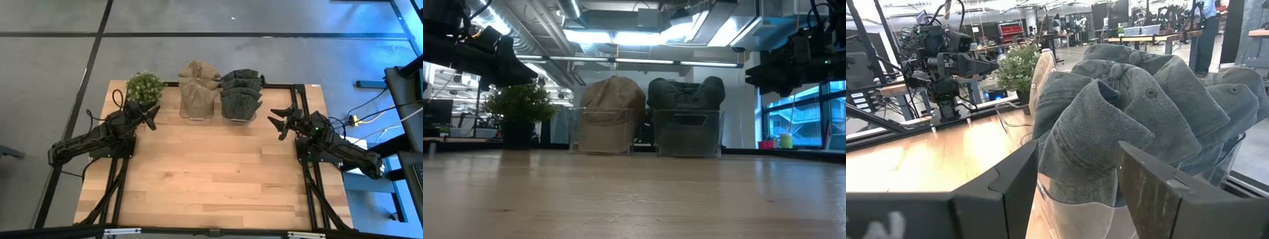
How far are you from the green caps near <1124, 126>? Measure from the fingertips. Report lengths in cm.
6.2 centimeters
